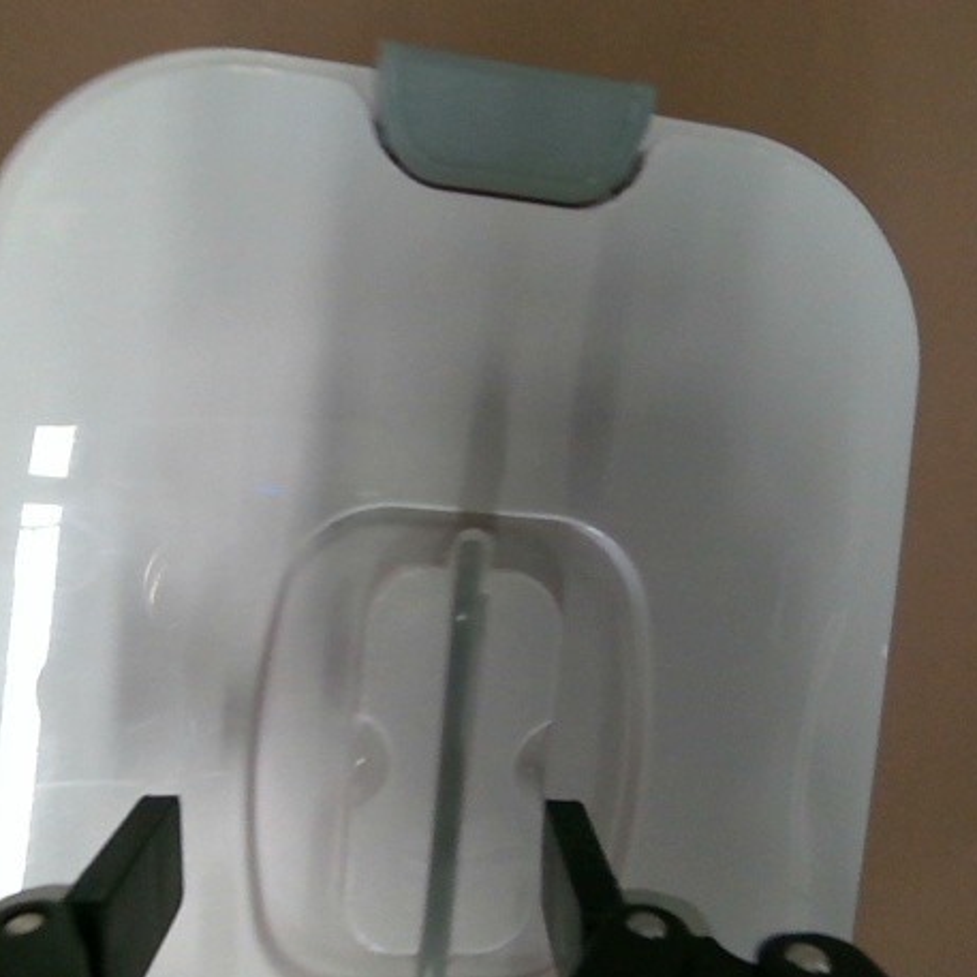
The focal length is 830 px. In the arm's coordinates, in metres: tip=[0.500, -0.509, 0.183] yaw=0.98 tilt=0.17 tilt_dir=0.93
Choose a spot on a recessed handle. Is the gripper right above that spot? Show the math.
Recessed handle: pixel (458, 725)
Spot straight below the gripper: (346, 762)
Gap right in the picture ≈ 0.028 m
Gap up in the picture ≈ 0.007 m
Picture right, in the arm's axes = (cos(yaw), sin(yaw)) = (cos(0.98), sin(0.98)) = (0.557, 0.830)
Picture up, in the arm's axes = (-sin(yaw), cos(yaw)) = (-0.830, 0.557)
Move = gap right × picture right + gap up × picture up = 0.028 × (0.557, 0.830) + 0.007 × (-0.830, 0.557) = (0.010, 0.027) m
Target = tip + move = (0.500, -0.509) + (0.010, 0.027) = (0.510, -0.482) m
Distance to move = √(0.010² + 0.027²) = 0.029 m
Lined up (within 0.02 m)? 0.029 ≥ 0.02, so no
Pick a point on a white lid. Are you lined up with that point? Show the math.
White lid: pixel (216, 388)
Spot straight below the gripper: (346, 762)
Gap right in the picture ≈ -0.027 m
Gap up in the picture ≈ 0.091 m
Picture right, in the arm's axes = (cos(yaw), sin(yaw)) = (cos(0.98), sin(0.98)) = (0.557, 0.830)
Picture up, in the arm's axes = (-sin(yaw), cos(yaw)) = (-0.830, 0.557)
Move = gap right × picture right + gap up × picture up = -0.027 × (0.557, 0.830) + 0.091 × (-0.830, 0.557) = (-0.091, 0.028) m
Target = tip + move = (0.500, -0.509) + (-0.091, 0.028) = (0.409, -0.481) m
Distance to move = √((-0.091)² + 0.028²) = 0.095 m
Lined up (within 0.02 m)? 0.095 ≥ 0.02, so no
